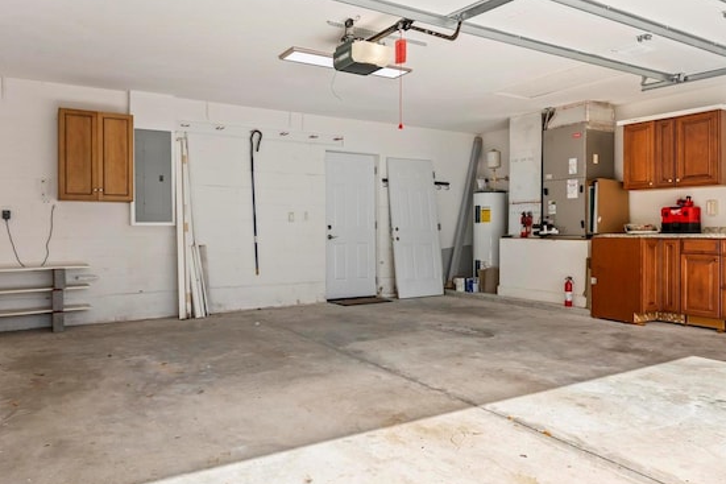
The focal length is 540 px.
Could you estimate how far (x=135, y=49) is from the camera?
510 centimetres

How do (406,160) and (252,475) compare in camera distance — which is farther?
(406,160)

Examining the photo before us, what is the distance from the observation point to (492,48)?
501 cm

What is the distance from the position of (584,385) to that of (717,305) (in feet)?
9.47

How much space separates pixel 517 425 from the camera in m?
3.02

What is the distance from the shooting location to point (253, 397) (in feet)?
11.9

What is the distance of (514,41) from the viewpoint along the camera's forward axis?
186 inches

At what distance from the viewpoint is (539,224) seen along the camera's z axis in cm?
781

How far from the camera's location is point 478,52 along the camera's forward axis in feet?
16.8

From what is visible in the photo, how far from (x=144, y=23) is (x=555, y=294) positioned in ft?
19.5

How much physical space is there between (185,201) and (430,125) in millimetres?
4196

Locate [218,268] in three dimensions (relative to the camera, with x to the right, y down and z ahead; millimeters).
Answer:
(-1928, 349, 7261)

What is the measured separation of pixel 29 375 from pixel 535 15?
485 centimetres

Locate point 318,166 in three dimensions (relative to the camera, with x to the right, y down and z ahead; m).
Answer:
(-0.67, -1.13, 8.10)

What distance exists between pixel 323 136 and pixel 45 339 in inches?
176

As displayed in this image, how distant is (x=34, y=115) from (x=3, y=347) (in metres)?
2.64

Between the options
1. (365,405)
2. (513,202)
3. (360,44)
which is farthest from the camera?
(513,202)

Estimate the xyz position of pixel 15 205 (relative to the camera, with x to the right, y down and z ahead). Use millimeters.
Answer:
(-3882, -415, 6137)

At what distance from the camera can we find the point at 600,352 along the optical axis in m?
4.73

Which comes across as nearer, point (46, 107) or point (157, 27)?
point (157, 27)

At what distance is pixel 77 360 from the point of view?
4.68 meters

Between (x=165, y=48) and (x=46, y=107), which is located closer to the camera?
(x=165, y=48)

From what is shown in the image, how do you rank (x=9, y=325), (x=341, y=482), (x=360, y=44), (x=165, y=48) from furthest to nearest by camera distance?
(x=9, y=325) > (x=165, y=48) > (x=360, y=44) > (x=341, y=482)
